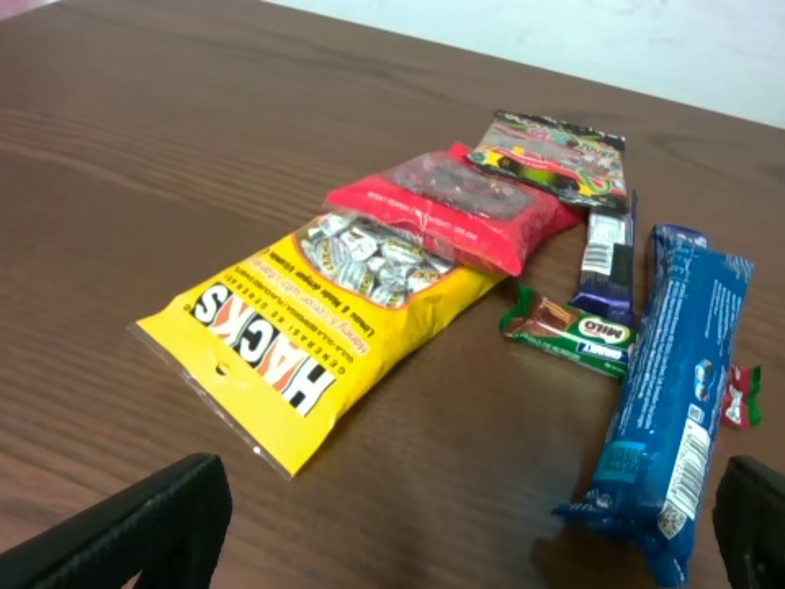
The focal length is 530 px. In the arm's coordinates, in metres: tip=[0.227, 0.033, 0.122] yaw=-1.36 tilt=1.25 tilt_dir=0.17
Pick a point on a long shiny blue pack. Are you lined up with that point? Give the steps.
Long shiny blue pack: at (640, 504)
Where the gripper would land if it went straight down: below the picture
Gap right in the picture ≈ 0.080 m
Gap up in the picture ≈ 0.043 m
Picture right, in the arm's axes = (cos(yaw), sin(yaw)) = (cos(-1.36), sin(-1.36)) = (0.209, -0.978)
Picture up, in the arm's axes = (-sin(yaw), cos(yaw)) = (0.978, 0.209)
Move = gap right · picture right + gap up · picture up = 0.080 · (0.209, -0.978) + 0.043 · (0.978, 0.209) = (0.059, -0.069) m
New position = tip + move = (0.227, 0.033) + (0.059, -0.069) = (0.286, -0.036) m
Length of the move = √(0.059² + (-0.069)²) = 0.091 m
Lined up (within 0.02 m)? 0.091 ≥ 0.02, so no
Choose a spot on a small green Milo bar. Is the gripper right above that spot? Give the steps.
Small green Milo bar: at (589, 341)
Where the gripper would land if it went straight down: below the picture
Gap right in the picture ≈ 0.081 m
Gap up in the picture ≈ 0.140 m
Picture right, in the arm's axes = (cos(yaw), sin(yaw)) = (cos(-1.36), sin(-1.36)) = (0.209, -0.978)
Picture up, in the arm's axes = (-sin(yaw), cos(yaw)) = (0.978, 0.209)
Move = gap right · picture right + gap up · picture up = 0.081 · (0.209, -0.978) + 0.140 · (0.978, 0.209) = (0.154, -0.050) m
New position = tip + move = (0.227, 0.033) + (0.154, -0.050) = (0.381, -0.017) m
Length of the move = √(0.154² + (-0.050)²) = 0.162 m
Lined up (within 0.02 m)? 0.162 ≥ 0.02, so no
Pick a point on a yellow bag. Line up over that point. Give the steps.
Yellow bag: at (285, 344)
Where the gripper would land if it went straight down: below the picture
Gap right in the picture ≈ -0.070 m
Gap up in the picture ≈ 0.114 m
Picture right, in the arm's axes = (cos(yaw), sin(yaw)) = (cos(-1.36), sin(-1.36)) = (0.209, -0.978)
Picture up, in the arm's axes = (-sin(yaw), cos(yaw)) = (0.978, 0.209)
Move = gap right · picture right + gap up · picture up = -0.070 · (0.209, -0.978) + 0.114 · (0.978, 0.209) = (0.097, 0.092) m
New position = tip + move = (0.227, 0.033) + (0.097, 0.092) = (0.324, 0.125) m
Length of the move = √(0.097² + 0.092²) = 0.134 m
Lined up before the move (within 0.02 m)? 0.134 ≥ 0.02, so no
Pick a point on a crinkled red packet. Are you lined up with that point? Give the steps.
Crinkled red packet: at (743, 416)
Where the gripper would land if it went straight down: below the picture
Gap right in the picture ≈ 0.161 m
Gap up in the picture ≈ 0.107 m
Picture right, in the arm's axes = (cos(yaw), sin(yaw)) = (cos(-1.36), sin(-1.36)) = (0.209, -0.978)
Picture up, in the arm's axes = (-sin(yaw), cos(yaw)) = (0.978, 0.209)
Move = gap right · picture right + gap up · picture up = 0.161 · (0.209, -0.978) + 0.107 · (0.978, 0.209) = (0.138, -0.135) m
New position = tip + move = (0.227, 0.033) + (0.138, -0.135) = (0.365, -0.102) m
Length of the move = √(0.138² + (-0.135)²) = 0.193 m
Lined up (within 0.02 m)? 0.193 ≥ 0.02, so no
